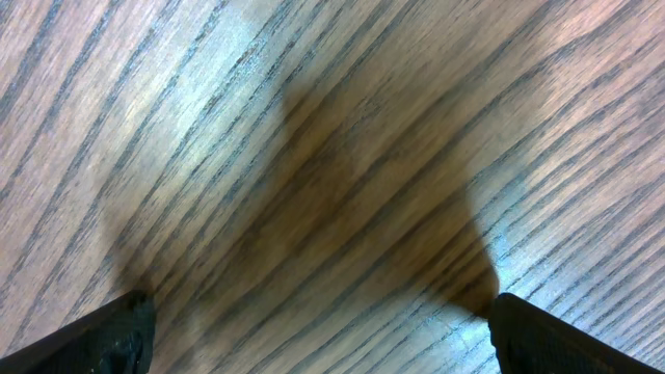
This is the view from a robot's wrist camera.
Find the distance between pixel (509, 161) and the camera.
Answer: 8.7 centimeters
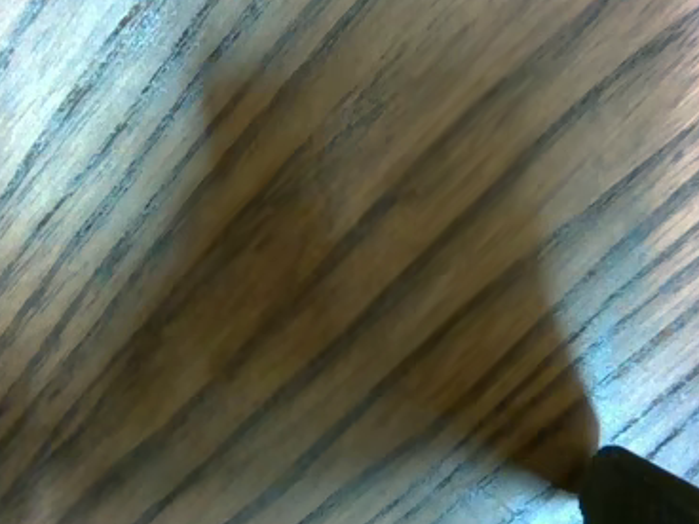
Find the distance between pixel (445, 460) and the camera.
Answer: 9.9 centimeters
